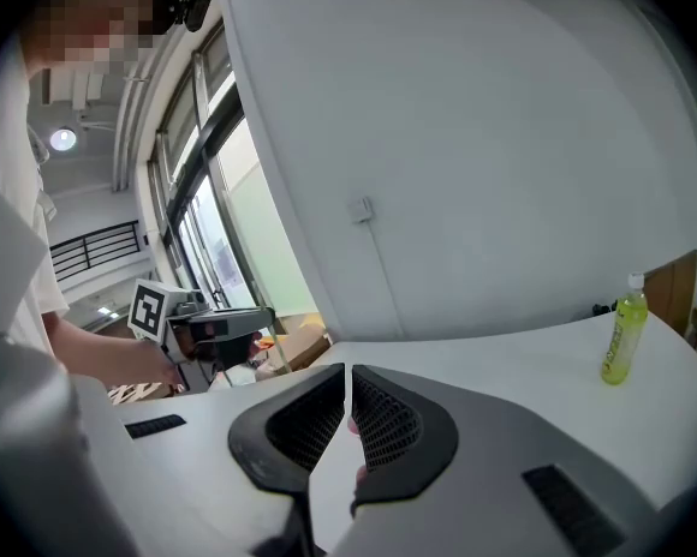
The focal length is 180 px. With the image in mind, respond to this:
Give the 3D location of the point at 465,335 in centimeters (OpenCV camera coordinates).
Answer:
(43.0, 21.2, 58.8)

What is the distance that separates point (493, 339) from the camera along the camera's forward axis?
16.50 inches

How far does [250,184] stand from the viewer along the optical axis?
3.779 feet

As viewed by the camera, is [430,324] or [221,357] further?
[430,324]

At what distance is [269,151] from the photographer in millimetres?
666

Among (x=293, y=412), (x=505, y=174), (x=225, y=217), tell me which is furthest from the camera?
(x=225, y=217)

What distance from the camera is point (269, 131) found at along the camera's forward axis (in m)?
0.65

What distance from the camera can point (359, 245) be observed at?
0.66m

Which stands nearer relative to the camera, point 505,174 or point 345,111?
point 505,174

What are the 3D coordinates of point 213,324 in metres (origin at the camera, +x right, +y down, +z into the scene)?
(-0.164, 0.057, 0.189)

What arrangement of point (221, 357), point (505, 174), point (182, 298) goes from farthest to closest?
point (505, 174), point (221, 357), point (182, 298)

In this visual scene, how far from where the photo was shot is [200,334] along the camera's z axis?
0.18 meters

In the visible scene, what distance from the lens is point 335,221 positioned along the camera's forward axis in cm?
67.0

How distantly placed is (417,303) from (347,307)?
0.958ft

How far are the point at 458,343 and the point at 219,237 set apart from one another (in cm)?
197.1

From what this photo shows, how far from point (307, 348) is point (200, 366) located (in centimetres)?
59.4

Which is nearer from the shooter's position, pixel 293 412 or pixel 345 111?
pixel 293 412

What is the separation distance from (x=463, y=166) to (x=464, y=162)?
12mm

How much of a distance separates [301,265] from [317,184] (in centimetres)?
35.1

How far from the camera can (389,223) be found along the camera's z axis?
59.1 centimetres

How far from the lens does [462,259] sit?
524 millimetres

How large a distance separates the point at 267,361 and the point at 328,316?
14.21 inches

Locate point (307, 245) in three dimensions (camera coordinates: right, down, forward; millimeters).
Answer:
(-175, -139, 747)
